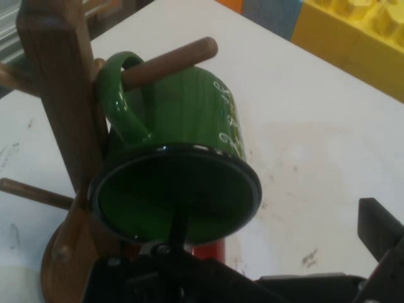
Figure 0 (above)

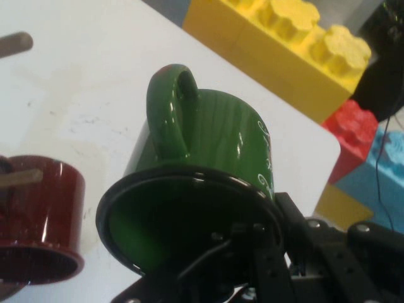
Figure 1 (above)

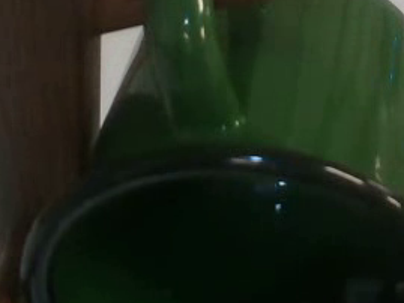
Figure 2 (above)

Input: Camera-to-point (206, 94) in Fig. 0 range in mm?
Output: 208
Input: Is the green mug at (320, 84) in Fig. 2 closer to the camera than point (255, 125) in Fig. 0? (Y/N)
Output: Y.
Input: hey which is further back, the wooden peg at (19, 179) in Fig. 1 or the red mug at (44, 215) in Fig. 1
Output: red mug
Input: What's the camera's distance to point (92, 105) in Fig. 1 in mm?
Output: 538
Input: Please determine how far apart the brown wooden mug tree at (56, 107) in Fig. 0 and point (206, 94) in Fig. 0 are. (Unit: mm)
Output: 77
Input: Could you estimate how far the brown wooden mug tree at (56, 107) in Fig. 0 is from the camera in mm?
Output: 184
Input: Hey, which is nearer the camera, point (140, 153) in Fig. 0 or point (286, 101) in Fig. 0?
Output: point (140, 153) in Fig. 0
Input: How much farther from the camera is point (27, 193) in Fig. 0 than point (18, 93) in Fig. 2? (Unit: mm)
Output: 80
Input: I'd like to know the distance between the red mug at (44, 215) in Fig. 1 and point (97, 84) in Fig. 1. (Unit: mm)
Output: 288
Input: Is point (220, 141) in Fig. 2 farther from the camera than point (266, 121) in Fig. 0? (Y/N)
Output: N.
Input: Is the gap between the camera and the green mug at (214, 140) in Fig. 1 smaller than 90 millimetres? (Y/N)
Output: N.
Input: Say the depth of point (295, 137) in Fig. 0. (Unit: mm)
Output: 537
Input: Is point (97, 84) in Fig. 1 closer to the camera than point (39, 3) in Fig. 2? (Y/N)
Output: N.
